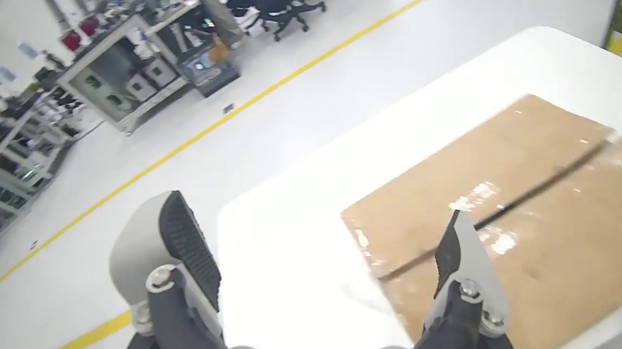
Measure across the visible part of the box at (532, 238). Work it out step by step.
True size ≈ 24.0 cm
Edge pixels: (466, 134), (588, 327)
Apparent size = √((588 - 466)² + (327 - 134)²) = 228 px
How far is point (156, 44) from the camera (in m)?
2.731
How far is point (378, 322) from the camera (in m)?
0.399
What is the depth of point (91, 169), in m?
3.260
